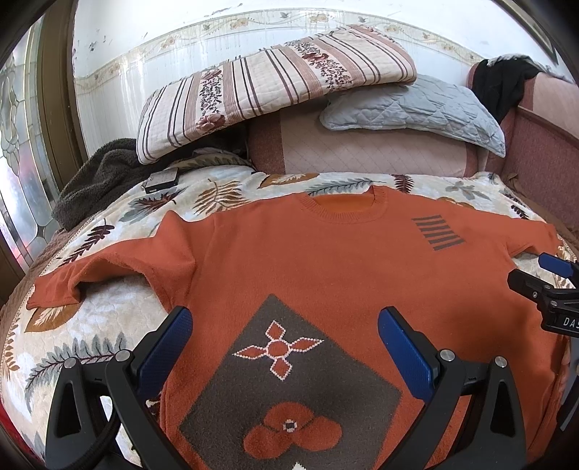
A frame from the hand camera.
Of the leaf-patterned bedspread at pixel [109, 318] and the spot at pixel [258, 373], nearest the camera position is the spot at pixel [258, 373].
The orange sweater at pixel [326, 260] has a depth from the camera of 10 inches.
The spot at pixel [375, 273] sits 9 inches from the camera.
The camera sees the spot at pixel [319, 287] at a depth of 9 inches.
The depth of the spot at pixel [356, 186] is 18 inches.
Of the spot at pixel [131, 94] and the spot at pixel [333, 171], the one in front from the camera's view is the spot at pixel [333, 171].
